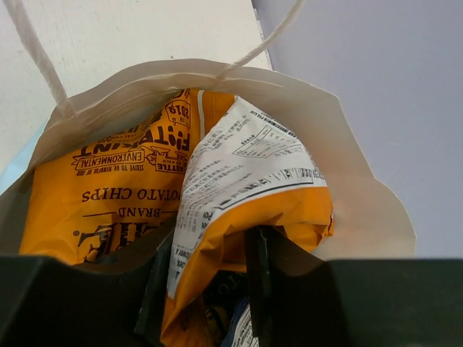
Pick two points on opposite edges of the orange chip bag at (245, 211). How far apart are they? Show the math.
Physical size ≈ 8.0 cm
Endpoints: (165, 310), (302, 143)
Size in pixels = √((302 − 165)² + (310 − 143)²) = 216 px
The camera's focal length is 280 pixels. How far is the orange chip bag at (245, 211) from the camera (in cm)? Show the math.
Distance = focal length × physical size ÷ size in pixels = 280 × 8.0 ÷ 216 = 10.4 cm
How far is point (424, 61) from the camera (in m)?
0.294
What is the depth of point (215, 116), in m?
0.146
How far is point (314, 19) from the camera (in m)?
0.400
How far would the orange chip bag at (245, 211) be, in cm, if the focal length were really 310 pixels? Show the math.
Distance = focal length × physical size ÷ size in pixels = 310 × 8.0 ÷ 216 = 11.5 cm
